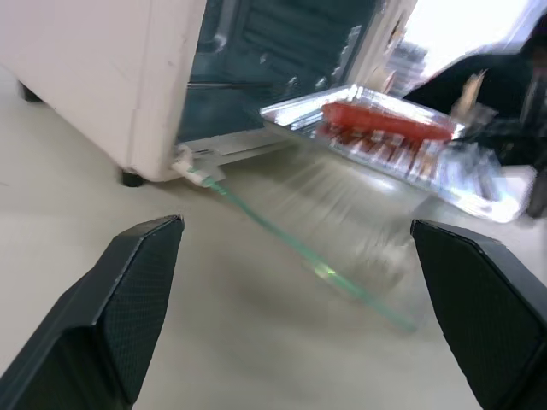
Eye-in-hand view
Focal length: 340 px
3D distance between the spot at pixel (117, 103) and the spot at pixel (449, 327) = 19.8 centimetres
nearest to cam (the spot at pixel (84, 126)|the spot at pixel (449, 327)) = the spot at pixel (449, 327)
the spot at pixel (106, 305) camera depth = 6.0 centimetres
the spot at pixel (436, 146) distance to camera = 28.0 centimetres
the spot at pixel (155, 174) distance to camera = 20.3 centimetres
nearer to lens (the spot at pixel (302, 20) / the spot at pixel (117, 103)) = the spot at pixel (117, 103)
